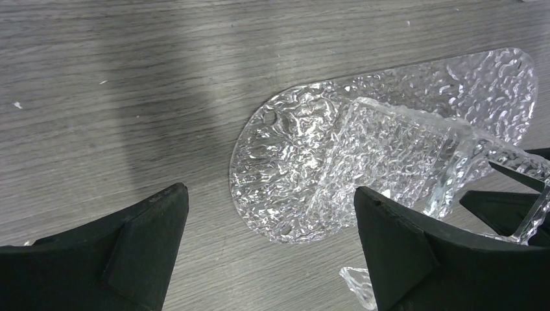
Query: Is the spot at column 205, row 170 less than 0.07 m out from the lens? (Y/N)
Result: N.
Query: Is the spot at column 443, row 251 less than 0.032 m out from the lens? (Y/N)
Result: N.
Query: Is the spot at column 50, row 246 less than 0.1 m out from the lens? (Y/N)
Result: Y.
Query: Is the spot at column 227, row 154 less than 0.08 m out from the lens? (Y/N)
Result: N.
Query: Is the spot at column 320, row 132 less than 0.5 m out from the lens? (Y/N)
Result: Y.
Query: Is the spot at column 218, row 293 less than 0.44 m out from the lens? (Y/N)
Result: Y.
